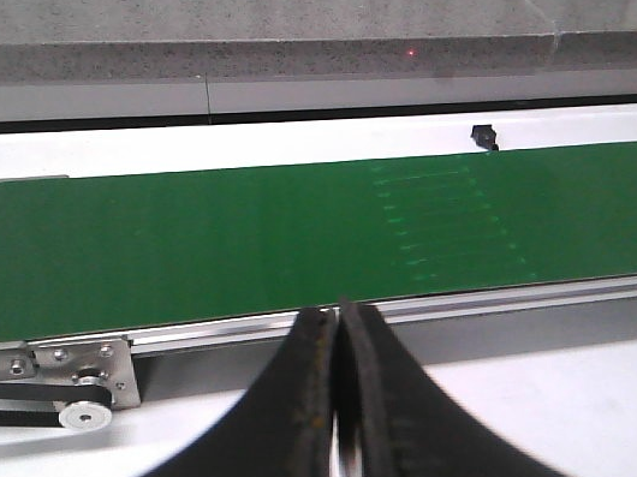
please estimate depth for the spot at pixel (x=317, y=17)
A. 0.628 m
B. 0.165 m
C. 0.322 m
A
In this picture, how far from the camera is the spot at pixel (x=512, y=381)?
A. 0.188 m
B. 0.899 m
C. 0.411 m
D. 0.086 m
C
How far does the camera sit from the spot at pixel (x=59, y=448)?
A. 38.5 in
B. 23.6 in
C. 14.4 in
C
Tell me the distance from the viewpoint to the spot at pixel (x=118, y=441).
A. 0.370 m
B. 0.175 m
A
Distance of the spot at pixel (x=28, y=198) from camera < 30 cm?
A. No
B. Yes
A
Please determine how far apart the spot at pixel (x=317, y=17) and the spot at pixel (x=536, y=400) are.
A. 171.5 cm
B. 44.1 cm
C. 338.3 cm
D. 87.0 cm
B
